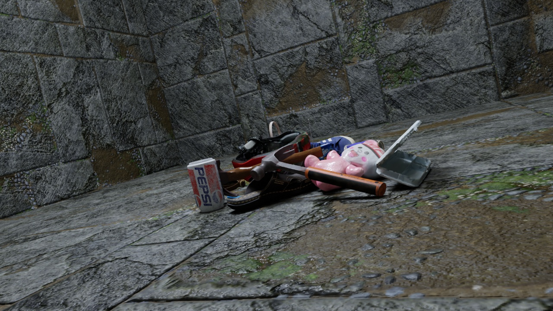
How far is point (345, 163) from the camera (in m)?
0.949
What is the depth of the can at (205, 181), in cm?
107.8
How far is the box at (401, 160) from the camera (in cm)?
88.1
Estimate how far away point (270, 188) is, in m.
0.980
